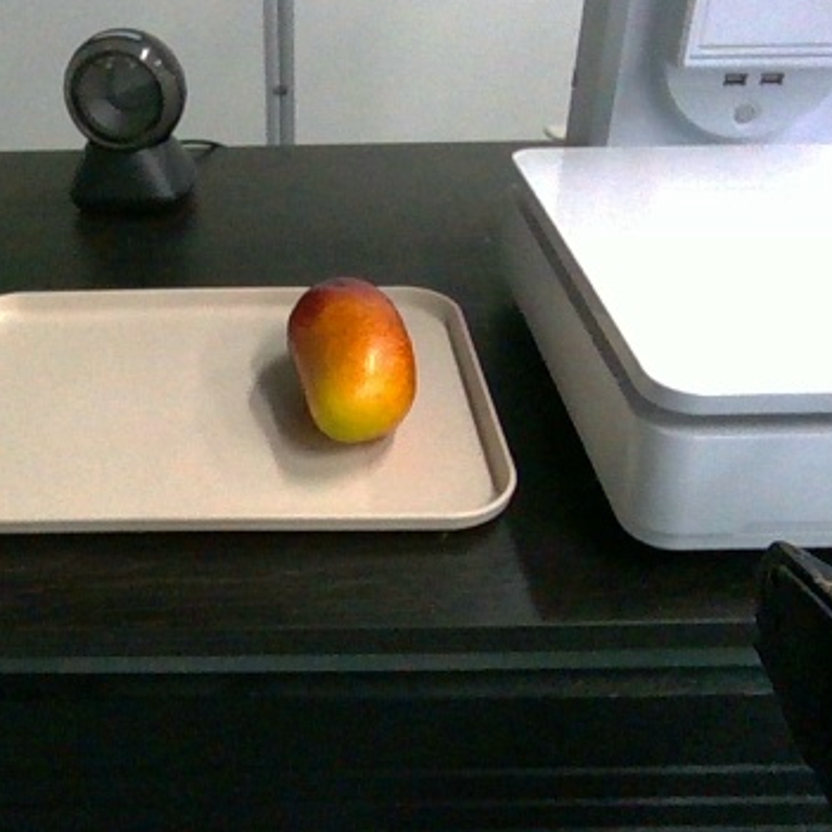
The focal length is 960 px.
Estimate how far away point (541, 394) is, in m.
0.513
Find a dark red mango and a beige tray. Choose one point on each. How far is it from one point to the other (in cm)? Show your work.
Dark red mango: pixel (354, 361), depth ≈ 45.5 cm
Beige tray: pixel (119, 425), depth ≈ 49.6 cm
Gap in the image plane ≈ 12.3 cm
Depth gap = 49.6 - 45.5 = 4.1 cm
Distance = √(gap in the image plane² + depth gap²) = √(12.3² + 4.1²) = 13.0 cm
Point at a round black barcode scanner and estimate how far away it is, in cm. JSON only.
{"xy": [126, 117], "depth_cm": 72.7}
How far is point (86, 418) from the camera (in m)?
0.502
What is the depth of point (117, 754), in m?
0.401
